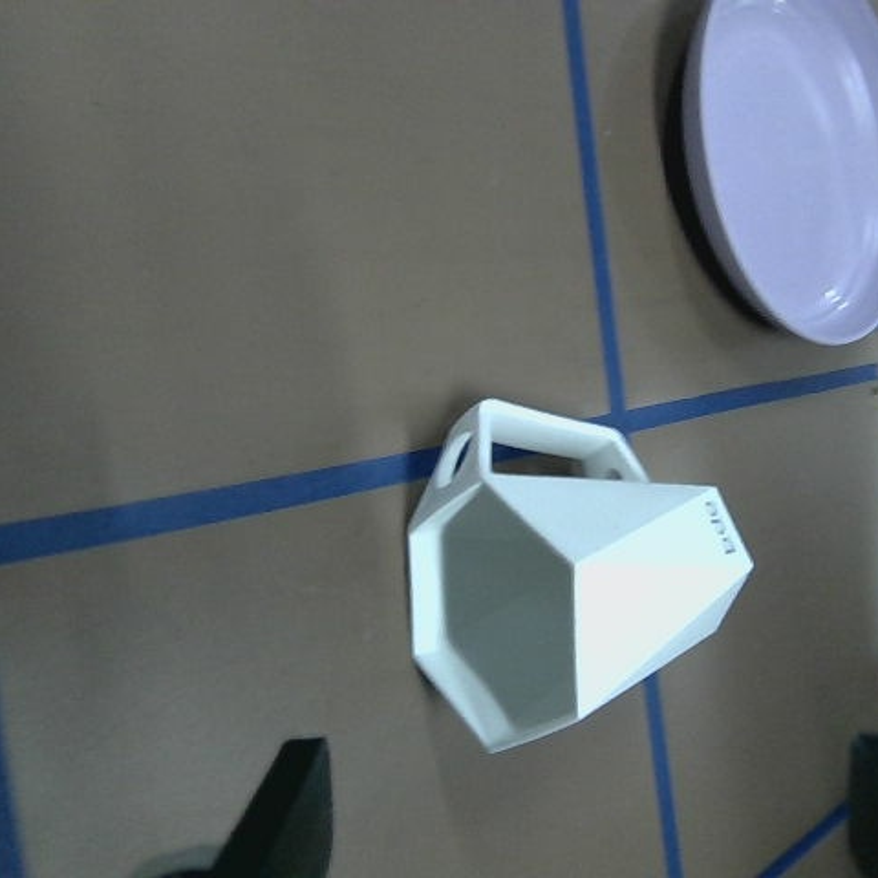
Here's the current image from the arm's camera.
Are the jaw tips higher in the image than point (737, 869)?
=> Yes
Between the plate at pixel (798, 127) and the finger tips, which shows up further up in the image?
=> The plate at pixel (798, 127)
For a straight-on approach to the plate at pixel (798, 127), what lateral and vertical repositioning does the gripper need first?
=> Right 130 millimeters, up 192 millimeters
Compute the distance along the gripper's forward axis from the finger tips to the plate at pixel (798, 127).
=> 306 millimeters
